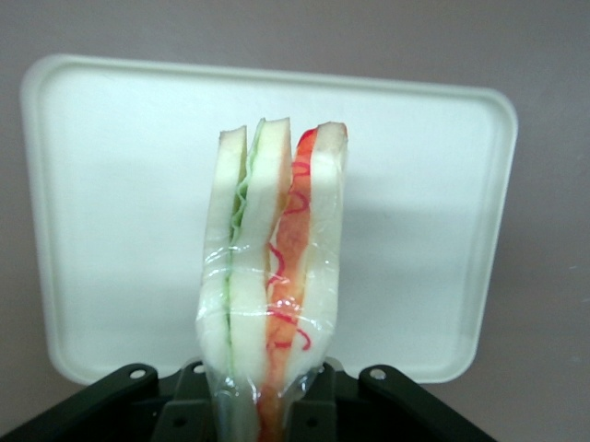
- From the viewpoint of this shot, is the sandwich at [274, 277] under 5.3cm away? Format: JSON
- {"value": false}
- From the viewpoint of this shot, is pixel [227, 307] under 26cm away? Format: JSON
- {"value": true}
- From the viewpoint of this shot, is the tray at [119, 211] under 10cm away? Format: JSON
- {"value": false}
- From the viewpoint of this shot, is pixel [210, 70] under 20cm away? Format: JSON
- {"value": false}
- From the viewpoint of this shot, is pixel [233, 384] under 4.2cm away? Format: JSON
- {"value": false}
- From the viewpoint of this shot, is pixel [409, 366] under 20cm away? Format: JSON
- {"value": false}
